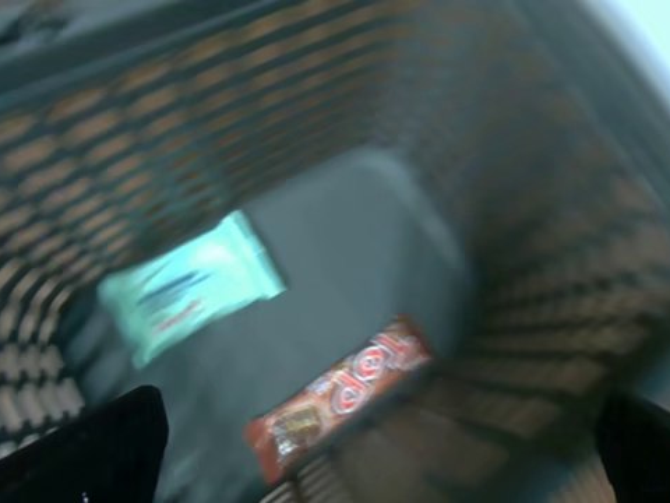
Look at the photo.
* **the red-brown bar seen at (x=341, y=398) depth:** 396 millimetres.
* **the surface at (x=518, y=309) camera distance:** 373 millimetres.
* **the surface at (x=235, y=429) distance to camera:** 397 millimetres.
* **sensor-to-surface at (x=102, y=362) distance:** 400 millimetres.
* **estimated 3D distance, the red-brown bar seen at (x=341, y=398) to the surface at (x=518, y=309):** 171 millimetres.
